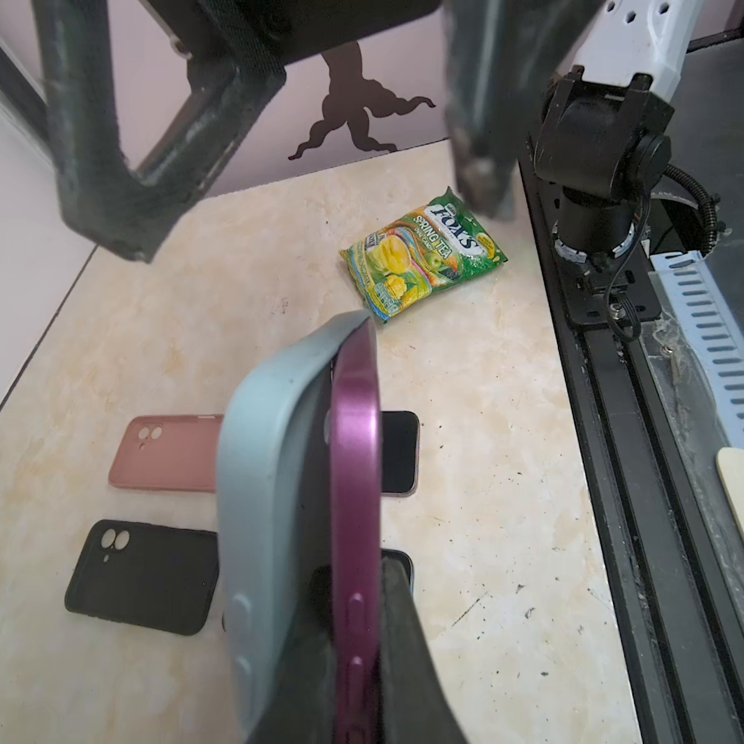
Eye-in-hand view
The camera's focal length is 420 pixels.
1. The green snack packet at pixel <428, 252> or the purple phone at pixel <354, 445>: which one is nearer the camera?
The purple phone.
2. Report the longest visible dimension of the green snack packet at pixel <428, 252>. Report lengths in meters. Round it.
Roughly 0.15 meters.
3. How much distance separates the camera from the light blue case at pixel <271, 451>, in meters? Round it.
Roughly 0.06 meters.
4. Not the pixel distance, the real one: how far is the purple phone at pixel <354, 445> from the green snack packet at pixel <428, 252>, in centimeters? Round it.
Roughly 41 centimeters.
